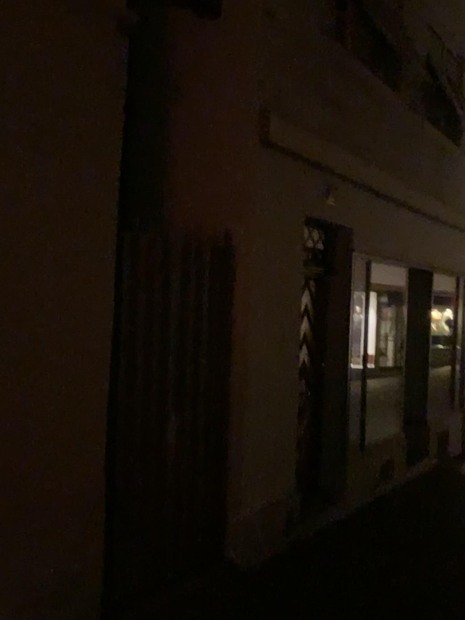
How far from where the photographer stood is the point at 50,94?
3142mm

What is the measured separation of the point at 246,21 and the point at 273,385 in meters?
2.42

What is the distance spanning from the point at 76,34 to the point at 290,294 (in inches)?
92.2

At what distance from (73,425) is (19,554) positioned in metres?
0.61

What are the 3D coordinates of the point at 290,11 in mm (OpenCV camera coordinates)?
(380, -1966, 4713)

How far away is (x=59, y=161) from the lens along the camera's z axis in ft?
10.6

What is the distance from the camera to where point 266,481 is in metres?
4.91

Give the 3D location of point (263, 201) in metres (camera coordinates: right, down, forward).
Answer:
(0.20, -0.72, 4.72)

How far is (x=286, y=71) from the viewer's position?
15.5 ft

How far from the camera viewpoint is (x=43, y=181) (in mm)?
3144

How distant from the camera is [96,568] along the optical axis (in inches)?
140

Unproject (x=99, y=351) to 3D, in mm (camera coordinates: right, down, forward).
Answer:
(-651, 205, 3517)

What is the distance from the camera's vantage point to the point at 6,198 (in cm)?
298

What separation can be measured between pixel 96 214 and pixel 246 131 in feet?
5.23

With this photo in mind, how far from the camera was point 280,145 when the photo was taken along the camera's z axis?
15.5ft

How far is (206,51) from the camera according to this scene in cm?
472
